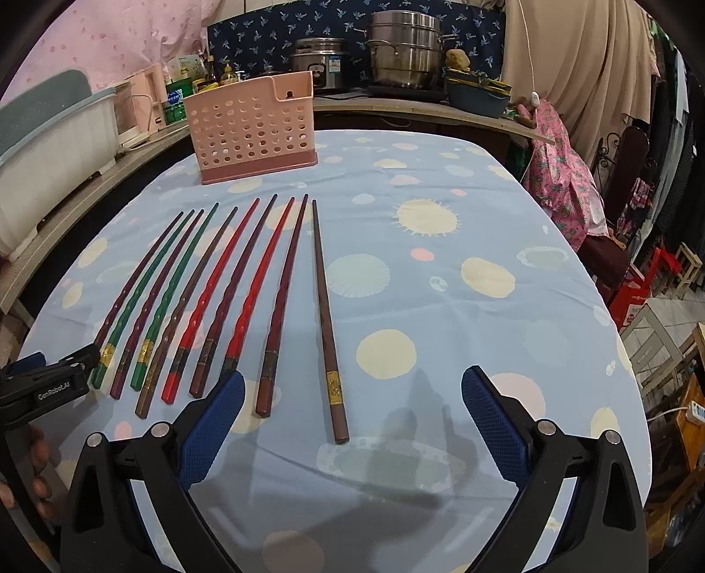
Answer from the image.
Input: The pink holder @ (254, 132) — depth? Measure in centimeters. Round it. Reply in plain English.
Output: Measured from the camera, the pink holder @ (254, 132) is 31 cm away.
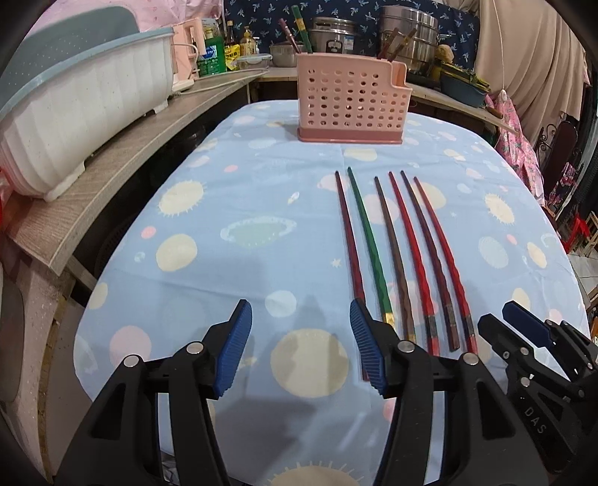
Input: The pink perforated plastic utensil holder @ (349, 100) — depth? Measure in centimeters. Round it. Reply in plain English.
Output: Measured from the camera, the pink perforated plastic utensil holder @ (349, 100) is 29 cm away.
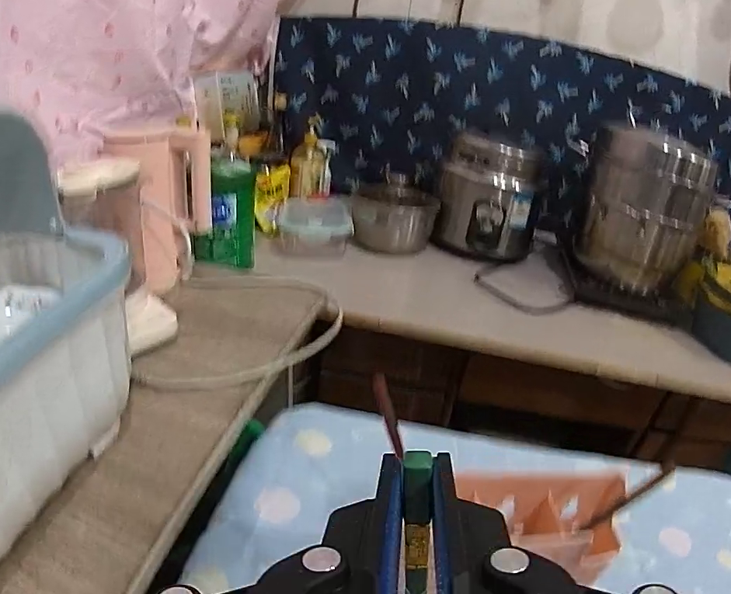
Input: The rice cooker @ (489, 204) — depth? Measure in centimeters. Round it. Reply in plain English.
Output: Measured from the camera, the rice cooker @ (489, 204) is 94 cm away.
